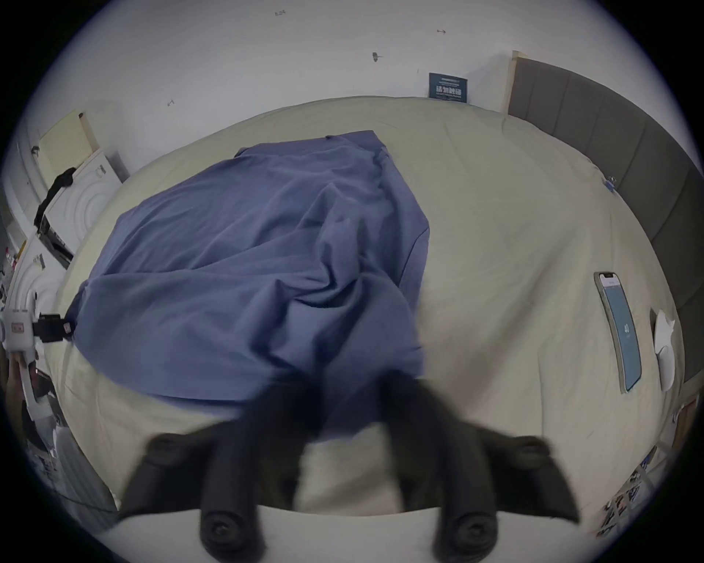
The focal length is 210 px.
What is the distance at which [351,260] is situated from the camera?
12.9 centimetres

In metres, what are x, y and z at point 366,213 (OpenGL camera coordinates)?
(0.011, 0.053, -0.154)

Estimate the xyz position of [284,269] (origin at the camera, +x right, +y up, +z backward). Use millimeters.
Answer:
(-47, 8, -139)

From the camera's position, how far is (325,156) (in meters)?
0.21

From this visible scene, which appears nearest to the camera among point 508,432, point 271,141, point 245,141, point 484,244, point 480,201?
point 508,432

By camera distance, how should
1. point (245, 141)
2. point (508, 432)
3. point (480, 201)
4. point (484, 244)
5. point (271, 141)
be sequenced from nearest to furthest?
point (508, 432) → point (484, 244) → point (480, 201) → point (271, 141) → point (245, 141)

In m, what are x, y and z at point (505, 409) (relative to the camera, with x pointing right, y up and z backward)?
(0.096, -0.080, -0.091)

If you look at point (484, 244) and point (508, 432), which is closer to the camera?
point (508, 432)

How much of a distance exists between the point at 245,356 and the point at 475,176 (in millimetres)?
297

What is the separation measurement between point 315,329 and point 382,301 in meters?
0.04

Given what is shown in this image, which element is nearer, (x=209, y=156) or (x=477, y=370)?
(x=477, y=370)

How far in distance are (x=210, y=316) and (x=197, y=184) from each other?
10.51 inches

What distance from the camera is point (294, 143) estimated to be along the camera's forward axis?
0.789ft

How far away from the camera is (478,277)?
0.14 m

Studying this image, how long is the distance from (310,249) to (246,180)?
17.1 cm

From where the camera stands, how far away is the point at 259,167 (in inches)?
8.98

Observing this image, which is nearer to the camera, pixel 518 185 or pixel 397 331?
pixel 397 331

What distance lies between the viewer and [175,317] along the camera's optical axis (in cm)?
12.4

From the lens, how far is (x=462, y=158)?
234 mm

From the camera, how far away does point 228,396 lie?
10.0cm

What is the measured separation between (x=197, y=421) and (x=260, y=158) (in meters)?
0.30

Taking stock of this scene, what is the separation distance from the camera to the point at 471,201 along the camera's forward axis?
18.4 centimetres

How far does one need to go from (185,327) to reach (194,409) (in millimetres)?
59
